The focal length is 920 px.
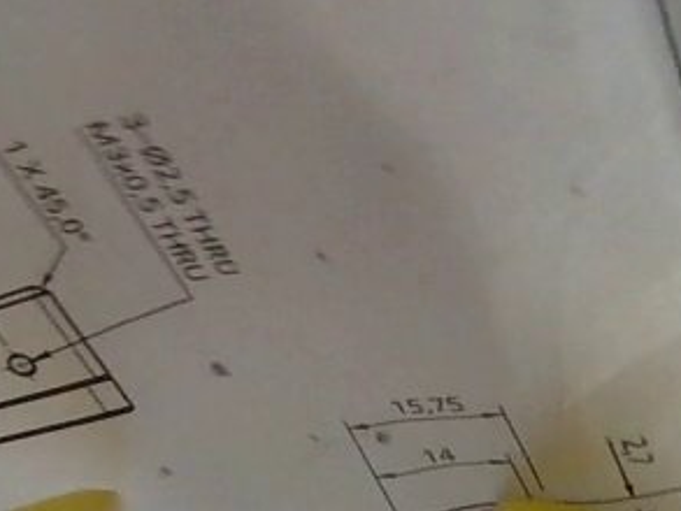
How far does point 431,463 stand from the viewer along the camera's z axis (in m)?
0.090

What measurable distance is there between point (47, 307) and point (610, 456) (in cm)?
5.3

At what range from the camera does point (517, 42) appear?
6.2 cm

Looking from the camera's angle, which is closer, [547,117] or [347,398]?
[547,117]

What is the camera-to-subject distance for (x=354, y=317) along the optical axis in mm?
79

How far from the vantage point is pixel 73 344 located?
0.086 meters

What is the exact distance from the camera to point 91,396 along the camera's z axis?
0.090 metres

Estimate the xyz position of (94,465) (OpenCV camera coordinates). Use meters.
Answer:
(-0.026, 0.022, 0.097)

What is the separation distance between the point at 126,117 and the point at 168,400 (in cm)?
3.1

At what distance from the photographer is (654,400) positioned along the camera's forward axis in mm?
81

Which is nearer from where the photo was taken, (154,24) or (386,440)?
(154,24)

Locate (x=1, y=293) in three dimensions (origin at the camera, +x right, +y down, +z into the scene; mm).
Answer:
(-31, 3, 83)

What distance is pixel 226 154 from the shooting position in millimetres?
71

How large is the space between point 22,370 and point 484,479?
0.046 meters

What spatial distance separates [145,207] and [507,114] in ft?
0.099

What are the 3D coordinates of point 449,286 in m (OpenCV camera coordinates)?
(0.009, 0.002, 0.076)

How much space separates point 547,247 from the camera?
0.072 metres

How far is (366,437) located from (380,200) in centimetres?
2.8

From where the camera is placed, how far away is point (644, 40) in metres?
0.061
